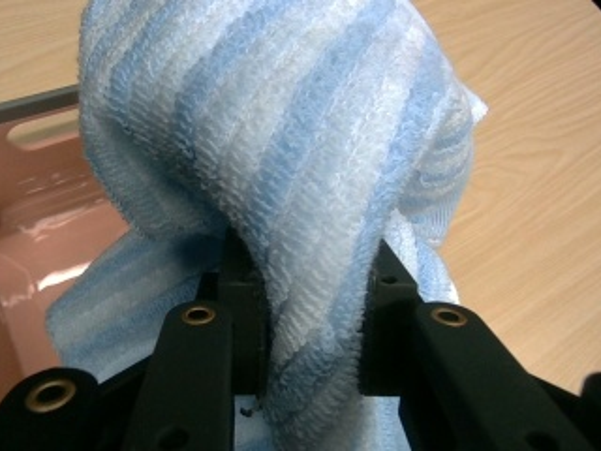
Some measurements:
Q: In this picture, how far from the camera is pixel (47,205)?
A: 26.7 centimetres or so.
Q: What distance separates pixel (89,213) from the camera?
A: 27.7 centimetres, roughly.
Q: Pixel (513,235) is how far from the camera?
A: I'd estimate 37.3 centimetres.
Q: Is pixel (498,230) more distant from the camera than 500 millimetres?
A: No.
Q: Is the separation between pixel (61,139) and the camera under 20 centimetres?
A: No.
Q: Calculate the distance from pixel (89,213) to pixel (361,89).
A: Close to 25.3 centimetres.
